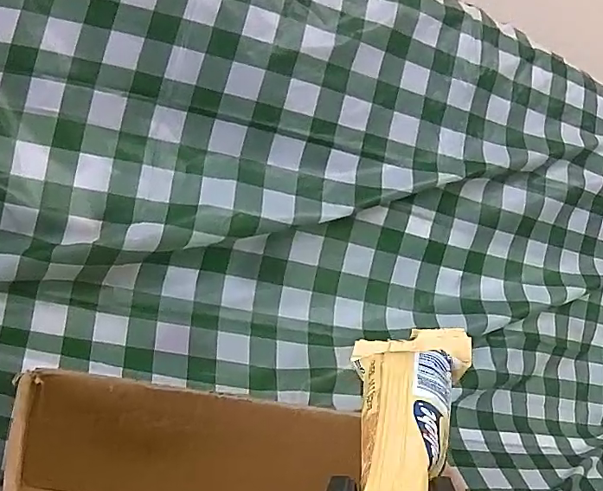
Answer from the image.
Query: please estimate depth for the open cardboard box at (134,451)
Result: 39.8 cm
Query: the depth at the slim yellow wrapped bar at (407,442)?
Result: 14.5 cm
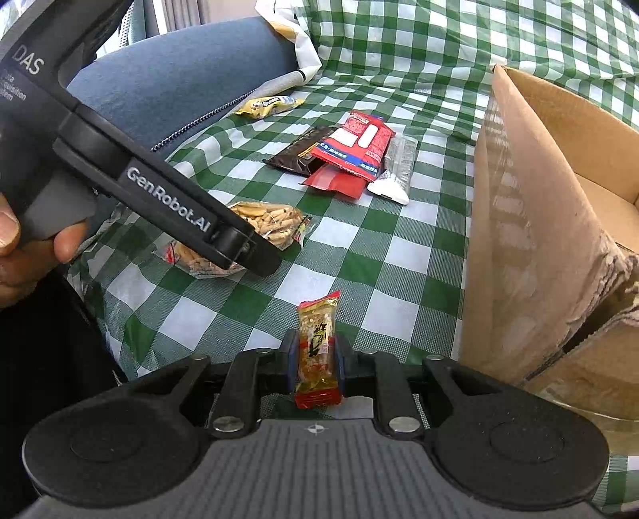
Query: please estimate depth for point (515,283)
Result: 10.6 cm
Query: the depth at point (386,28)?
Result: 42.4 cm
